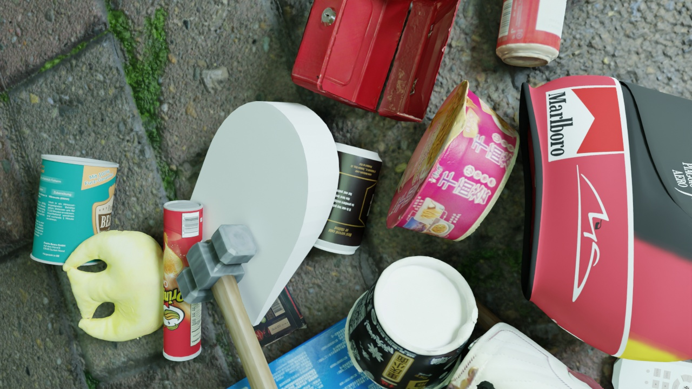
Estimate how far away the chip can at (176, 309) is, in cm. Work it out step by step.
Opposite edges: (183, 200), (183, 360)
True size across the view ~ 21.9 cm
Size in the image = 360 - 200 = 160 px
Focal length ~ 500 px
Distance = focal length * true size / size in the image = 500 * 21.9 / 160 = 68.4 cm
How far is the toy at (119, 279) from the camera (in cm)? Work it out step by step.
Opposite edges: (113, 230), (114, 341)
True size across the view ~ 15.9 cm
Size in the image = sqrt((114 - 113)**2 + (341 - 230)**2) = 111 px
Distance = focal length * true size / size in the image = 500 * 15.9 / 111 = 71.6 cm
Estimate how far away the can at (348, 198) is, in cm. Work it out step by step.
Opposite edges: (360, 148), (337, 253)
True size across the view ~ 13.5 cm
Size in the image = sqrt((360 - 337)**2 + (253 - 148)**2) = 107 px
Distance = focal length * true size / size in the image = 500 * 13.5 / 107 = 63.1 cm
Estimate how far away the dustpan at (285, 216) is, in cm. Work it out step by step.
Opposite edges: (326, 124), (241, 297)
True size across the view ~ 24.6 cm
Size in the image = sqrt((326 - 241)**2 + (297 - 124)**2) = 193 px
Distance = focal length * true size / size in the image = 500 * 24.6 / 193 = 63.7 cm
